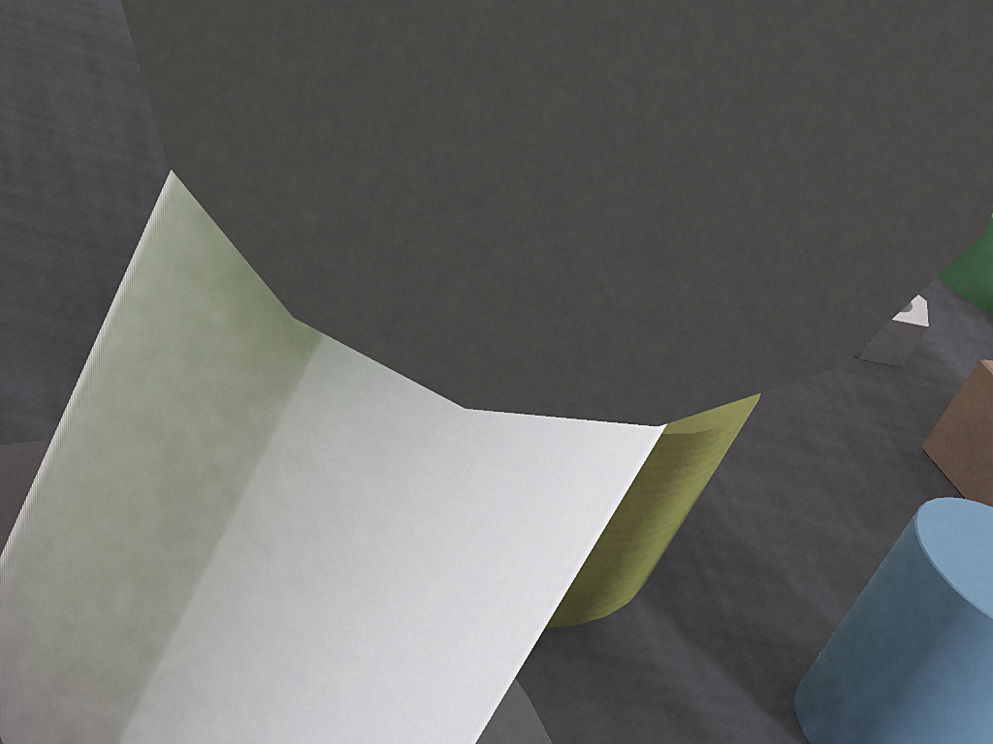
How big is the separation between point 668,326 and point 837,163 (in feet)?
0.080

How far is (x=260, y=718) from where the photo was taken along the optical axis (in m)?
0.289

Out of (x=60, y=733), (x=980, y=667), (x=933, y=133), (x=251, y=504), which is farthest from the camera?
(x=980, y=667)

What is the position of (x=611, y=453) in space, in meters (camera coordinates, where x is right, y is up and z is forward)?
(0.014, -0.010, 0.282)

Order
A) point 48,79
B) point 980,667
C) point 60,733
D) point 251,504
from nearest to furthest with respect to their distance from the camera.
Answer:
1. point 251,504
2. point 60,733
3. point 980,667
4. point 48,79

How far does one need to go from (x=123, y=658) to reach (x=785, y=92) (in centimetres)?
11.6

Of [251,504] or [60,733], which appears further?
[60,733]

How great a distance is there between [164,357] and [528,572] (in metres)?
0.051

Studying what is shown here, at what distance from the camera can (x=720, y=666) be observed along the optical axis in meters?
0.461

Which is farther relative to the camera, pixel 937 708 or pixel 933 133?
pixel 937 708

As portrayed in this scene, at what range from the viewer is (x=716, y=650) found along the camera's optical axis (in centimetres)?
46.5

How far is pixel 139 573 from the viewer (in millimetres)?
287

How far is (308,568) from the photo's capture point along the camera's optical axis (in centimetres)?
27.8

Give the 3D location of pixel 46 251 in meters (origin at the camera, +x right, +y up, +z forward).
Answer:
(-0.090, 0.024, 0.475)

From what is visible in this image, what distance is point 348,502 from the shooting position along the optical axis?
0.896 feet

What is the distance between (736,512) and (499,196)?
285 millimetres

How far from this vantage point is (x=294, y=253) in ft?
0.799

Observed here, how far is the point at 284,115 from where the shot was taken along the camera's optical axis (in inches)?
9.33

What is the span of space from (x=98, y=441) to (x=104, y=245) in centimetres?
20.0

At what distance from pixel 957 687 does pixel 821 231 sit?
0.219 meters

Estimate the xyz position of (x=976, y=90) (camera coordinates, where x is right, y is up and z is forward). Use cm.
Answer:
(4.5, 2.6, 22.2)

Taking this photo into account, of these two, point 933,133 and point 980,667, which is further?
point 980,667

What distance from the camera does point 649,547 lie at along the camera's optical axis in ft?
1.476
